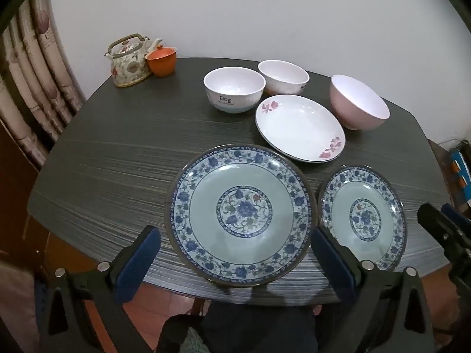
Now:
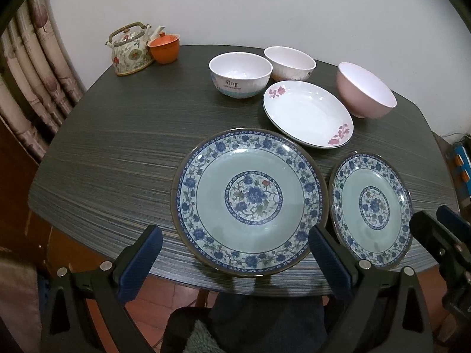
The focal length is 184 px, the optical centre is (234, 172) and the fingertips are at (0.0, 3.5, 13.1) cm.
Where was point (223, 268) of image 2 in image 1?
[214, 278]
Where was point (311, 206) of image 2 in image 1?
[300, 219]
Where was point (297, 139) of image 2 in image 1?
[287, 154]
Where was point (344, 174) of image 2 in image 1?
[334, 187]
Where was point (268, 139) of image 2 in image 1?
[259, 154]
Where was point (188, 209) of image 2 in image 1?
[181, 222]
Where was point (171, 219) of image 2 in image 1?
[165, 231]
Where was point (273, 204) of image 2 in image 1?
[263, 217]
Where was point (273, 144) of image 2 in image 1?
[264, 159]
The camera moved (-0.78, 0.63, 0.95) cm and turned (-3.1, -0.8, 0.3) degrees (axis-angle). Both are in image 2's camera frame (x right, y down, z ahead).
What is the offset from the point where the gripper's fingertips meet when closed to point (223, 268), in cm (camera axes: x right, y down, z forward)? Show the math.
Same point in image 1: (214, 278)
Lens distortion: too large to triangulate
Estimated depth ≈ 17.2 cm
Right of the camera ≈ -1.1 cm
Down from the camera ≈ 10.0 cm
Offset = (right, down, depth) - fingertips = (-1.1, 10.0, 17.2) - (0.0, 3.5, 13.1) = (-1.1, 6.5, 4.1) cm
Between the fingers? no
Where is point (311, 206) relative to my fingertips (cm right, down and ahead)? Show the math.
Same point in image 1: (300, 219)
Lens distortion: small
Without the rotation = (300, 219) rotated by (3.1, 0.8, -0.3) degrees = (302, 208)
Disparity in x = 302 - 311 = -9 px, too small to triangulate
Estimated depth ≈ 21.4 cm
Right of the camera ≈ 9.7 cm
Down from the camera ≈ 4.3 cm
Offset = (right, down, depth) - fingertips = (9.7, 4.3, 21.4) - (0.0, 3.5, 13.1) = (9.7, 0.8, 8.3) cm
Between the fingers? no
